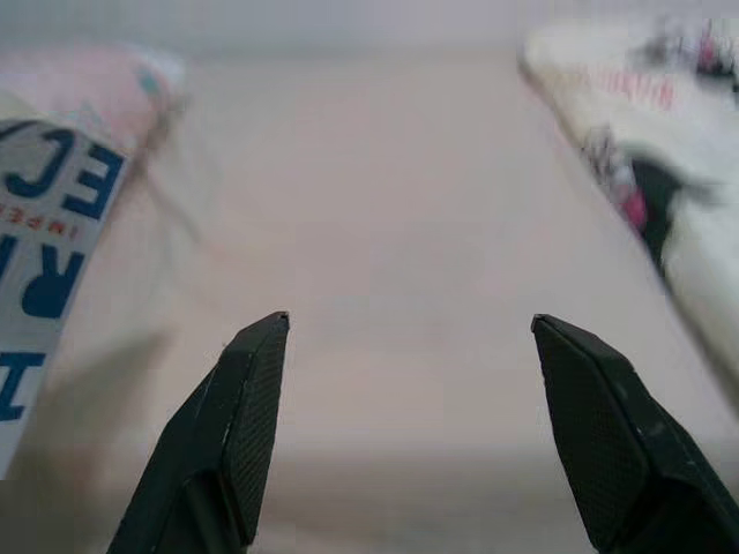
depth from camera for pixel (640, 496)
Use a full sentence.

The camera sees pixel (640, 496) at a depth of 6.8cm.

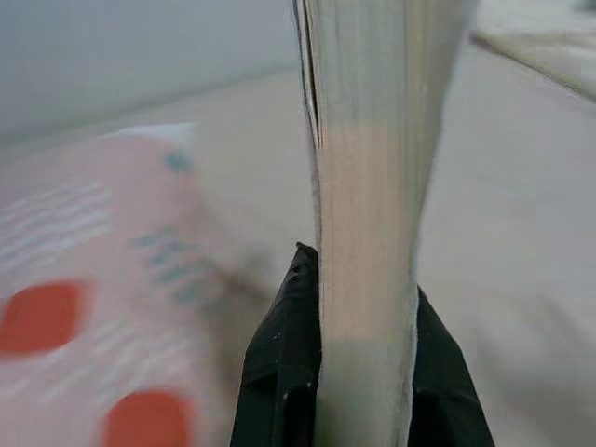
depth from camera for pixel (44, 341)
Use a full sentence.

The camera sees pixel (44, 341) at a depth of 25.1cm.

